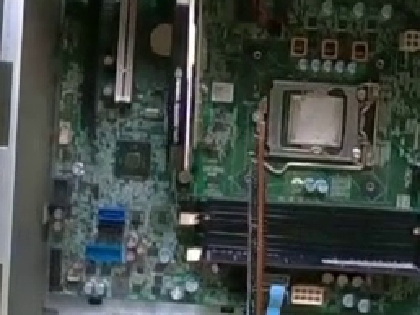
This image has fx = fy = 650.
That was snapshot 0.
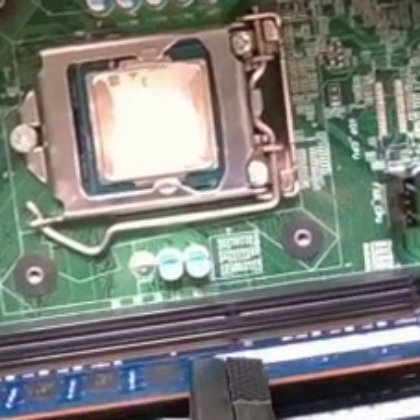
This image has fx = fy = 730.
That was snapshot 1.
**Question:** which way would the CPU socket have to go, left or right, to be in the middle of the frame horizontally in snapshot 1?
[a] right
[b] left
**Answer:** a

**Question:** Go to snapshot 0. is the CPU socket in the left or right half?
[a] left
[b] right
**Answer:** b

